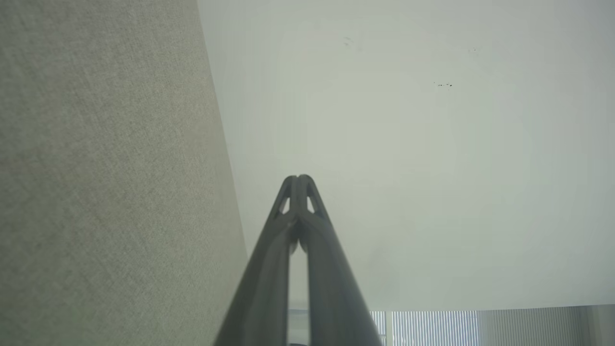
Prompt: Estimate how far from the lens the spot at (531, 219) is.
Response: I'd say 0.675 metres.

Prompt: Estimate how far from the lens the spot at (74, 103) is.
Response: I'd say 0.138 metres.

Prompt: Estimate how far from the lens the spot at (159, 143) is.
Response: I'd say 0.219 metres.

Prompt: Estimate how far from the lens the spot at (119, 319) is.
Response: I'd say 0.168 metres.

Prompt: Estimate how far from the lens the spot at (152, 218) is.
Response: I'd say 0.206 metres.

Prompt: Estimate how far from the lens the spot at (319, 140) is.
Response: I'd say 0.655 metres.

